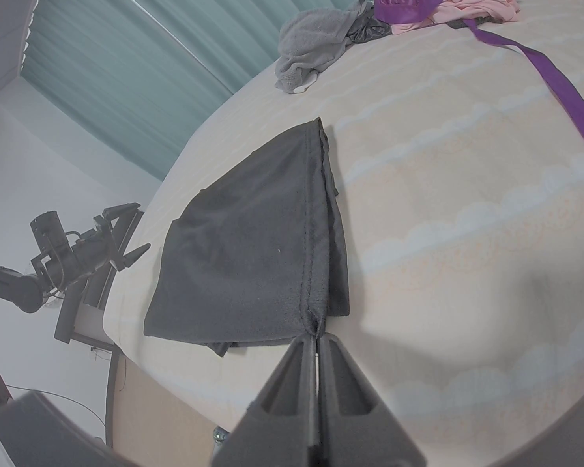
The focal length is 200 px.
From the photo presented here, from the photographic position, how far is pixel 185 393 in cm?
16.3

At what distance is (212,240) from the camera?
0.699ft

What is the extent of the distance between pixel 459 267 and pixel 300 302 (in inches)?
3.40

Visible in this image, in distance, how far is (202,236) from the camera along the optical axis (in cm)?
23.1

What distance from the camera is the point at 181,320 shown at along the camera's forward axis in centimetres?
19.3

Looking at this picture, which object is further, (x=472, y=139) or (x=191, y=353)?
(x=191, y=353)

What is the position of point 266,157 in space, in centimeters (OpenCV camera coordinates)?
(-2.8, -8.0, 21.0)

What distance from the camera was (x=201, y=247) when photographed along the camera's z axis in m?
0.222

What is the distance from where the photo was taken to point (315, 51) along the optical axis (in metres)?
0.318

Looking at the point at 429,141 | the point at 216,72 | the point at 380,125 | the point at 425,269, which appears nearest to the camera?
the point at 425,269

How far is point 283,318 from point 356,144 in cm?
15.2

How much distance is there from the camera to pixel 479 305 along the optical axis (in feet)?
0.214

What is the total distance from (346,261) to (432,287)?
0.163 feet

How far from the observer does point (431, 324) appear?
0.076 m

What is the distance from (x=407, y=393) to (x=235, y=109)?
88.2cm

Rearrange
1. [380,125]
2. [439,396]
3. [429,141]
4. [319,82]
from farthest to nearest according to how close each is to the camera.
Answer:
[319,82]
[380,125]
[429,141]
[439,396]

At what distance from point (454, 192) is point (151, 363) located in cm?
38.8

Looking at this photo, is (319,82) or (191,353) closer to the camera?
(191,353)

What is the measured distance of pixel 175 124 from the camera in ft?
5.414

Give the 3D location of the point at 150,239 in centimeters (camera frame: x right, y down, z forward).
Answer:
(-42.9, 1.9, 55.6)

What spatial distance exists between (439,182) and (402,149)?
0.043m

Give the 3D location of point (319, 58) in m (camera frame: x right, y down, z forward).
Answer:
(0.047, -0.346, 0.325)

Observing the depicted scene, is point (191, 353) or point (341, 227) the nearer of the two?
point (341, 227)
